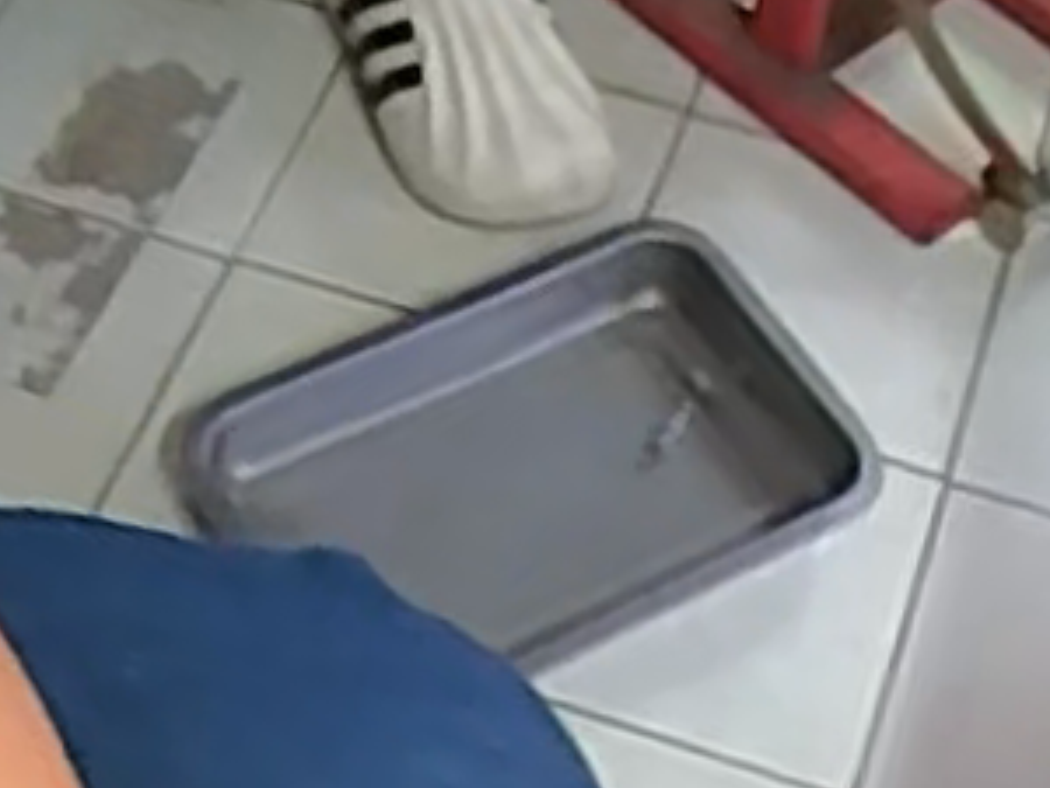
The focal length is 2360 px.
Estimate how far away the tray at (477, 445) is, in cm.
119.0
